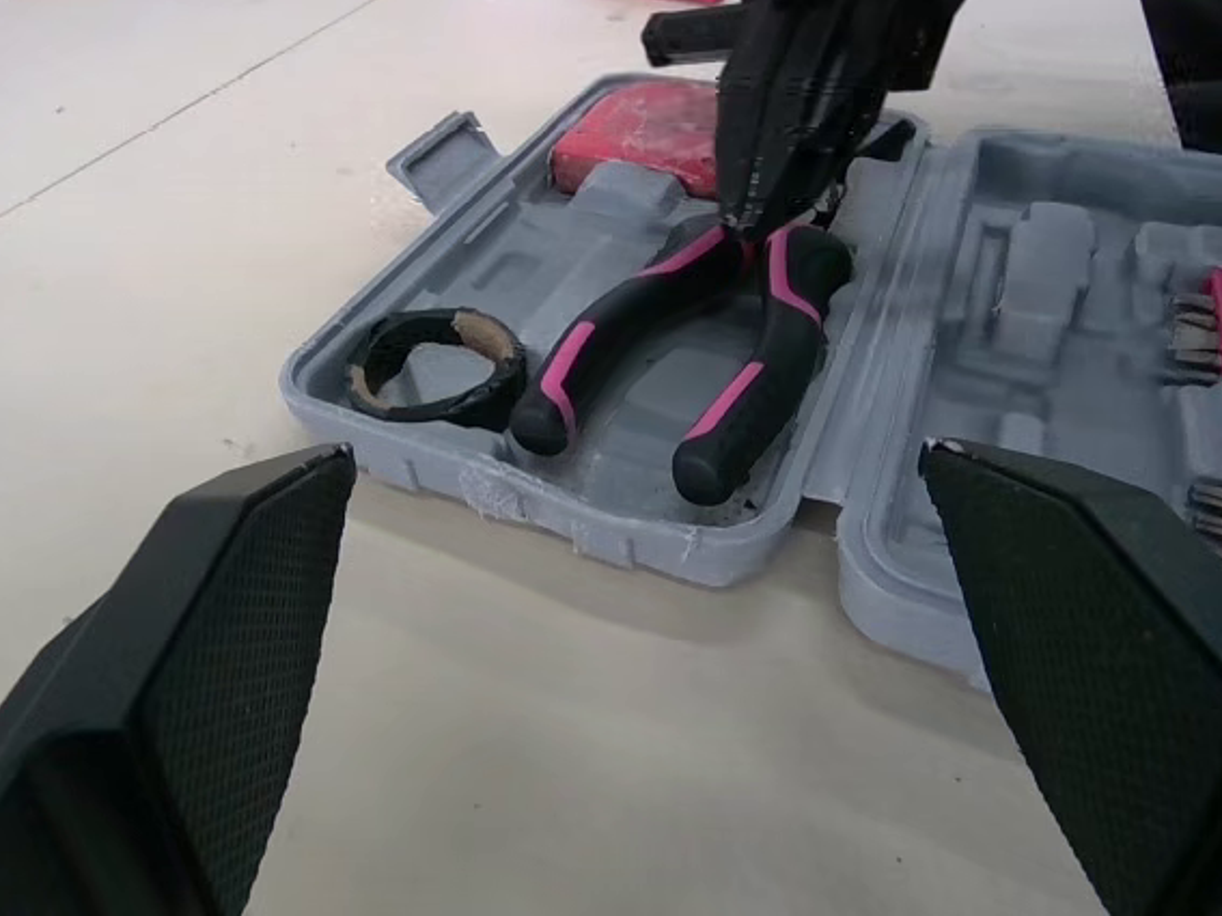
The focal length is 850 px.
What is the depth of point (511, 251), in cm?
25.8
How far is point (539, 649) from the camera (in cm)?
16.6
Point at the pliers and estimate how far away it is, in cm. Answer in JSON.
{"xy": [800, 264], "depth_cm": 20.7}
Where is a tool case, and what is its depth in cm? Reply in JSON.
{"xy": [1024, 259], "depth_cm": 22.1}
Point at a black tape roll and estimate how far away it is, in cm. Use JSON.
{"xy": [378, 356], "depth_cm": 20.8}
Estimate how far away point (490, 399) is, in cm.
19.0
